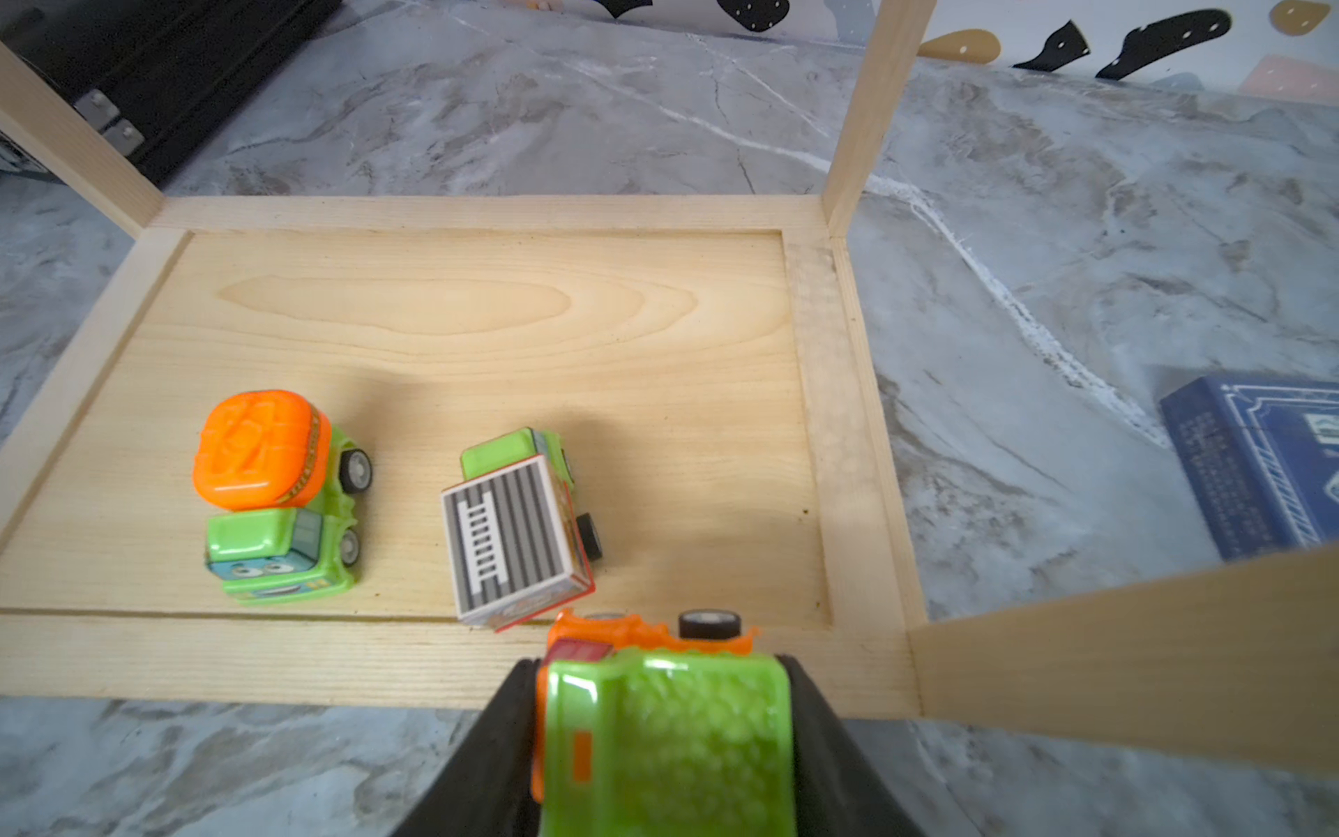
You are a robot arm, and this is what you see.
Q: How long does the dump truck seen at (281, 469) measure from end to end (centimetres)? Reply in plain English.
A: At its longest, the dump truck seen at (281, 469) measures roughly 5.5cm.
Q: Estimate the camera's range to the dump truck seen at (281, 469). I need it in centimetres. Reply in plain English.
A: From the lens, the dump truck seen at (281, 469) is about 11.7cm away.
